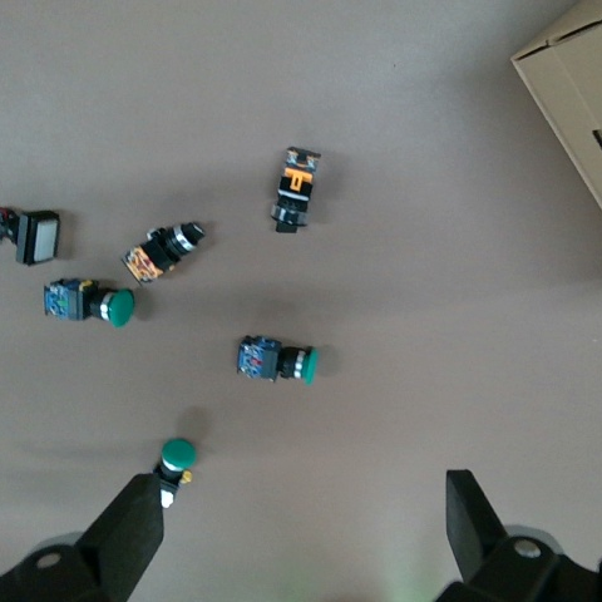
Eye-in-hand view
lateral delta fingertips to the green-capped push buttons at (x=276, y=359)
[inches]
=> left 1.9
What's the along-axis gap between the gripper tips and the green-capped push buttons at (x=276, y=359) in inches?
=> 12.9
